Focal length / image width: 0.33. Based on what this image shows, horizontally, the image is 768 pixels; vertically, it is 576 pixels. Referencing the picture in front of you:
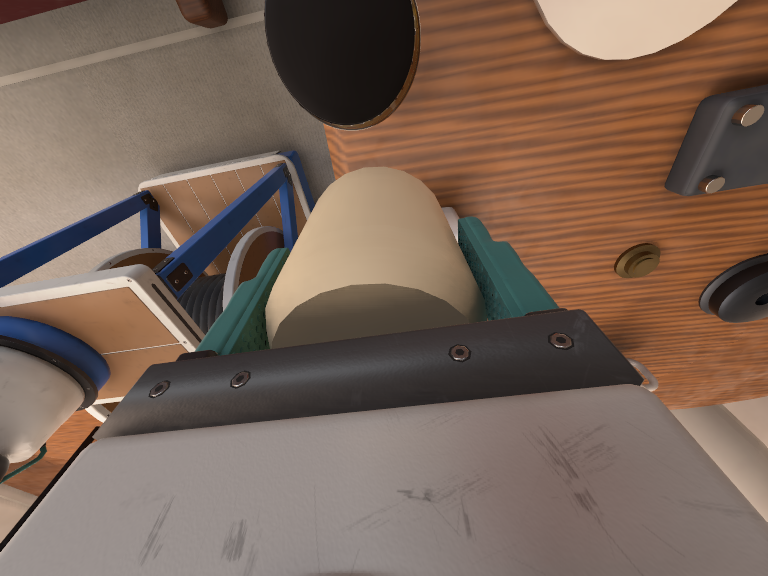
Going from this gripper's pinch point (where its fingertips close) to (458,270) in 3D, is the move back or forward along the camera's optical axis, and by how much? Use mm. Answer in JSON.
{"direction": "back", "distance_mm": 57}

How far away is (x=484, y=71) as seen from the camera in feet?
0.818

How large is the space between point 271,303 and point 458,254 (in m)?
0.072

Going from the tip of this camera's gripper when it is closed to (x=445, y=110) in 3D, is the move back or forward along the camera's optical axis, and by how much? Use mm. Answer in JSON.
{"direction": "forward", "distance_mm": 116}

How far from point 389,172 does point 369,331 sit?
0.099 m

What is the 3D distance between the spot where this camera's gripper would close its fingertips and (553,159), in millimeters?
262

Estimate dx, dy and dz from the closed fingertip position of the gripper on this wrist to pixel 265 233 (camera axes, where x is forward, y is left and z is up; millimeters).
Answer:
(631, 329, 133)

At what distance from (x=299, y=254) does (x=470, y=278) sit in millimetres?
61

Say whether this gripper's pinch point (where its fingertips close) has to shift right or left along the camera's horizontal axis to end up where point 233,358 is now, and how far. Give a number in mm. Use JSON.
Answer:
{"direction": "left", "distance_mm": 33}

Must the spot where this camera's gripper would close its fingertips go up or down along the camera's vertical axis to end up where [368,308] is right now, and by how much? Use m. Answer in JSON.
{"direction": "down", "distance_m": 0.028}

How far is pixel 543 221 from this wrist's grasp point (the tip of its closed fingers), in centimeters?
27.9

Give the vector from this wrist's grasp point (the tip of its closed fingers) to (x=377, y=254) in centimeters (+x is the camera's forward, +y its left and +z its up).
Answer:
(-6.6, -0.3, -1.1)

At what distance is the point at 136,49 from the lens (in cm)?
82.5

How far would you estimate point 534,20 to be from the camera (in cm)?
23.0

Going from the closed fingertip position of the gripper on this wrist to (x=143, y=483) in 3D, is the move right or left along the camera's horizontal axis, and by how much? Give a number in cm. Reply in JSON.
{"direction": "left", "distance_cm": 3.7}

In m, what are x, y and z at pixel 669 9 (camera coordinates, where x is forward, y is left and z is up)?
(0.217, -0.224, 0.219)

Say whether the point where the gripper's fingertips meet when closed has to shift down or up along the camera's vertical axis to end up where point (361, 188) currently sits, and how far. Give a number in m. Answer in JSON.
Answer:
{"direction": "up", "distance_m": 0.025}

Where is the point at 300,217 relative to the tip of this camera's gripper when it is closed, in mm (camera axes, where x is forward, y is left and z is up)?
(857, 299, 236)

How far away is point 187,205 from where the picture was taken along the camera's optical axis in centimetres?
97.6

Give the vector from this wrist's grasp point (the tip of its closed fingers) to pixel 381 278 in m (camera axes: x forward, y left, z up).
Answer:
(-0.070, -0.005, -0.018)
